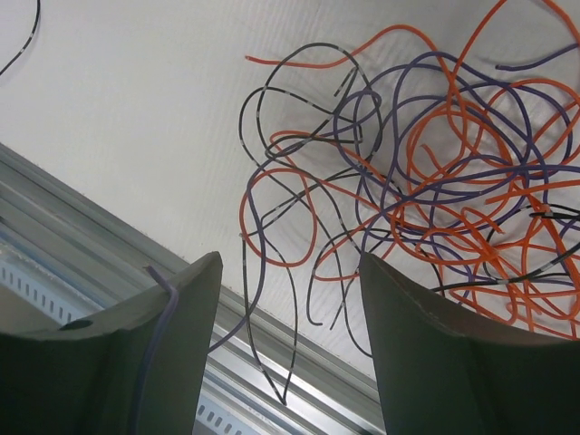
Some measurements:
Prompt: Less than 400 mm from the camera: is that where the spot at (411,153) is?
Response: Yes

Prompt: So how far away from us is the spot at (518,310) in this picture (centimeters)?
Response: 20.8 cm

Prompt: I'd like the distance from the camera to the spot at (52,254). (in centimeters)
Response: 33.0 cm

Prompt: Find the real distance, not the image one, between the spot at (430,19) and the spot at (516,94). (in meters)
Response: 0.057 m

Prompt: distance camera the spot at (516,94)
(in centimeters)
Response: 17.3 cm

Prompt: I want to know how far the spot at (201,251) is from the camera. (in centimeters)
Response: 27.1 cm

